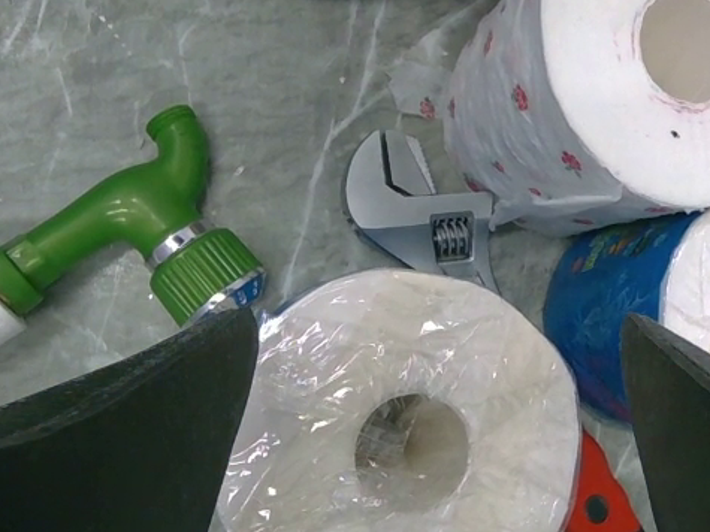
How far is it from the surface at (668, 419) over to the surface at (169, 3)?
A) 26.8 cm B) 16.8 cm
A) 26.8 cm
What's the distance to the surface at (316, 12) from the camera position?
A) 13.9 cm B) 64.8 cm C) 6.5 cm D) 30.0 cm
D) 30.0 cm
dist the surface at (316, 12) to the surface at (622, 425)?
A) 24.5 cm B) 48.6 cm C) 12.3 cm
A) 24.5 cm
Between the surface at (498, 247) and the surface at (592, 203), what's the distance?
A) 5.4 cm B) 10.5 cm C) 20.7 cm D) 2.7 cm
B) 10.5 cm
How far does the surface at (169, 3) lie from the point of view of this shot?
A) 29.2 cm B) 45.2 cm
A) 29.2 cm
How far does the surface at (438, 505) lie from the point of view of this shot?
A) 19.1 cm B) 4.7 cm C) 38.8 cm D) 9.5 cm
A) 19.1 cm
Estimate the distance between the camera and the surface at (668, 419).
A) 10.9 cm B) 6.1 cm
A) 10.9 cm
